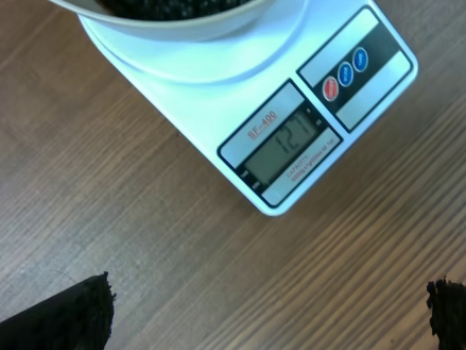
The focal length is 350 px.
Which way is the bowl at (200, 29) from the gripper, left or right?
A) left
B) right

A

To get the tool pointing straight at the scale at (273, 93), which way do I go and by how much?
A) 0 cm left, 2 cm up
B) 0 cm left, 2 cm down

A

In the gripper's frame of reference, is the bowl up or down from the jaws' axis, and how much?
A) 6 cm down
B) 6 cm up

B

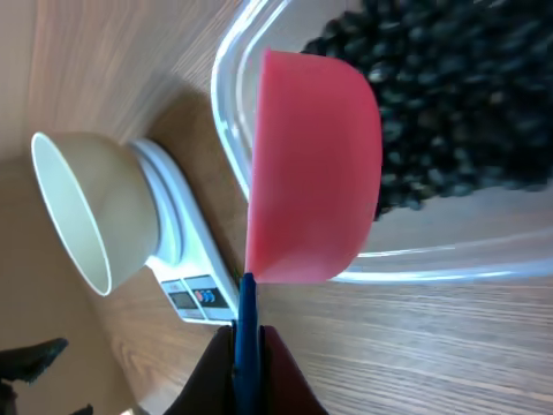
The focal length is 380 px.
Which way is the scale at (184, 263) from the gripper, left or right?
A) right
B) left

B

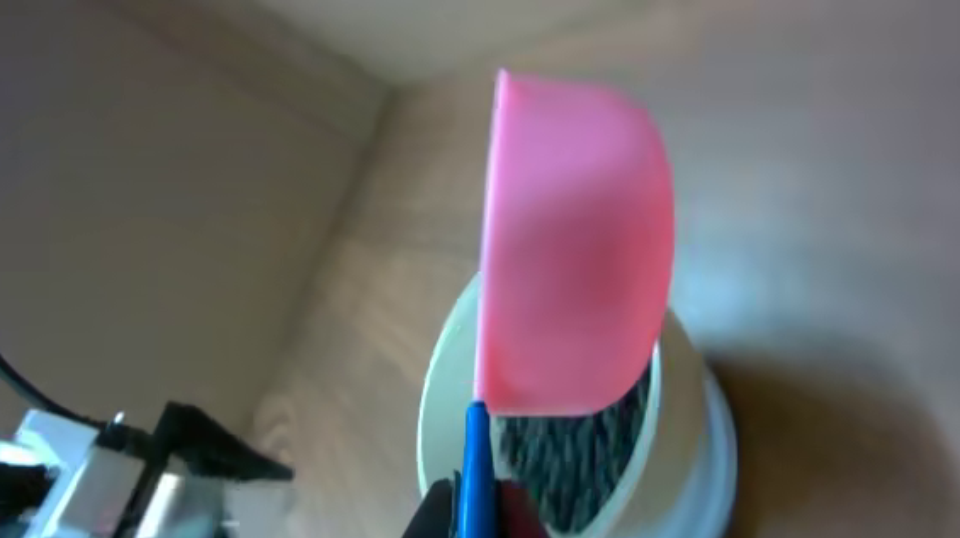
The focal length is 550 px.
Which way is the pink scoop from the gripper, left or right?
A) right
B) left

A

